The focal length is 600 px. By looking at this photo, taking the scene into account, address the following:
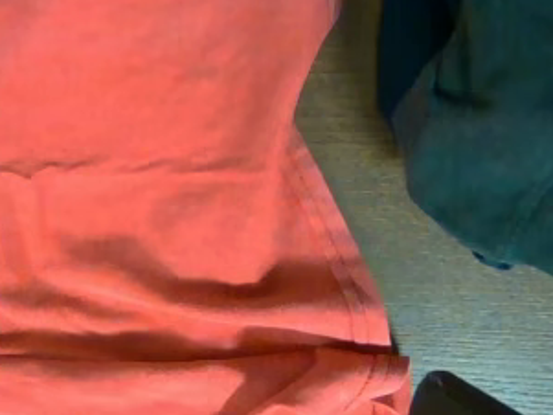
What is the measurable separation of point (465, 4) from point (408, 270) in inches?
4.79

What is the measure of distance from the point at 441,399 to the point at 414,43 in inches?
7.68

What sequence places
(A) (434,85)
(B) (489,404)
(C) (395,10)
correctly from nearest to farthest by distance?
(B) (489,404) → (A) (434,85) → (C) (395,10)

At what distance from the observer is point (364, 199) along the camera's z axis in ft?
0.930

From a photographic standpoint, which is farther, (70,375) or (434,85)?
(70,375)

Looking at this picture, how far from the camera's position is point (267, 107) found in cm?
27.8

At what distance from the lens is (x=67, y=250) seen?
27.8cm

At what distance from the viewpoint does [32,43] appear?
26.9 centimetres

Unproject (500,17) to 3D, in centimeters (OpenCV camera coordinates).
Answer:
(7.4, -6.4, 21.2)

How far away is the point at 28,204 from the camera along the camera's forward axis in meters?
0.275

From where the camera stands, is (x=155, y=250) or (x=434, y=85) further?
(x=155, y=250)

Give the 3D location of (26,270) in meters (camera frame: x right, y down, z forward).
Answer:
(-0.122, 0.031, 0.277)

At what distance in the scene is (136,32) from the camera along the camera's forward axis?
0.272m

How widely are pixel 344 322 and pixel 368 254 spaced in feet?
0.109

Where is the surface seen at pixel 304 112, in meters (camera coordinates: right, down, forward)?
(0.011, -0.044, 0.279)

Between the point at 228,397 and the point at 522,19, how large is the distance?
0.196 metres

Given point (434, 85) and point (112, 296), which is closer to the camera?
point (434, 85)

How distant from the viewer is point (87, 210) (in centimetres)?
27.7

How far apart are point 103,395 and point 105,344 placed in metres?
0.024

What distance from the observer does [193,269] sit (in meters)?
0.282

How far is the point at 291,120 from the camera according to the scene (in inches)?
10.98

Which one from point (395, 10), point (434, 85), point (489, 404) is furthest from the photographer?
point (395, 10)
